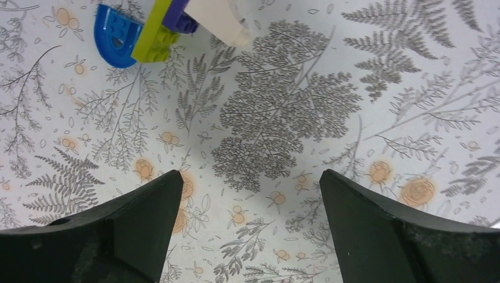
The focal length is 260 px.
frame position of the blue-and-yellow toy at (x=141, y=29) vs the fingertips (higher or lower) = higher
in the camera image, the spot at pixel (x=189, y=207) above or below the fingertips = below
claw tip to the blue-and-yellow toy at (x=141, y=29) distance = 0.142 m
